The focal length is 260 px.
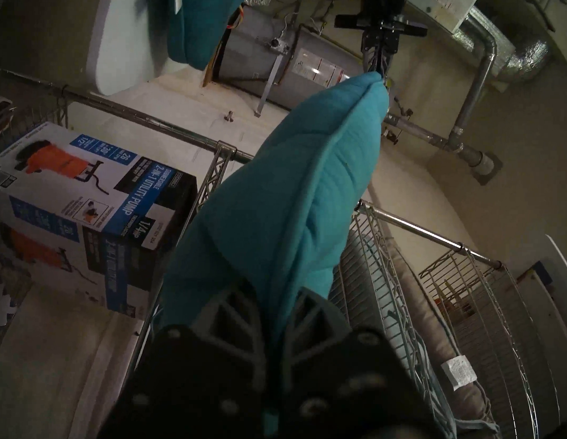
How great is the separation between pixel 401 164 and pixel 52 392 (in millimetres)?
3002

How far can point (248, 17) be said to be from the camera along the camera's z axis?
1.594 m

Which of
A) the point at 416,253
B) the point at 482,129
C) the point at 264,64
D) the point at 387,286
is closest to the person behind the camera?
the point at 387,286

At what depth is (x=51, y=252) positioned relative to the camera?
1.177 feet

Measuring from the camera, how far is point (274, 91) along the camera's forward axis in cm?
201.2

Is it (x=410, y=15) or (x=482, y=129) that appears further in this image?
(x=482, y=129)

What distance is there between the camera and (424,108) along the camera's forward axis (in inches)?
101.19

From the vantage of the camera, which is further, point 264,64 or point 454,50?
point 454,50

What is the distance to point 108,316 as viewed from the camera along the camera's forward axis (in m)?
0.638

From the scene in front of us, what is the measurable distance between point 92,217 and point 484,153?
113.11 inches

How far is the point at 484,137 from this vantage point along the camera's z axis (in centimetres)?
235.2

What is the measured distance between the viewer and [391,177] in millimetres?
2271

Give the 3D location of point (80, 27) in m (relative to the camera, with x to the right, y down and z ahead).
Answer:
(-0.992, -0.946, 0.964)

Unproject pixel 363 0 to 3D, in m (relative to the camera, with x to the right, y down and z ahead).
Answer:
(0.125, -0.332, 0.339)

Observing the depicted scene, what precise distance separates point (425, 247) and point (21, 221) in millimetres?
1970

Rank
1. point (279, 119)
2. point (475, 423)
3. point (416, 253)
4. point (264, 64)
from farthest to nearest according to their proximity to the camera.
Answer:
point (279, 119) > point (264, 64) > point (416, 253) > point (475, 423)

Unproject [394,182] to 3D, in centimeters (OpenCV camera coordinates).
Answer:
(98.8, -32.7, 224.8)

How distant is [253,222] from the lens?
0.349 ft

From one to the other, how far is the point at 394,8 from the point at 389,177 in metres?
2.075

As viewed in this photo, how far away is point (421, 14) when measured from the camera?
149.7cm

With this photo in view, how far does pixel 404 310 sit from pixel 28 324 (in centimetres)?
86.7

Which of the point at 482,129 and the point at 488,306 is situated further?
the point at 482,129

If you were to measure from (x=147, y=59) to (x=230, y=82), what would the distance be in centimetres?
180.9
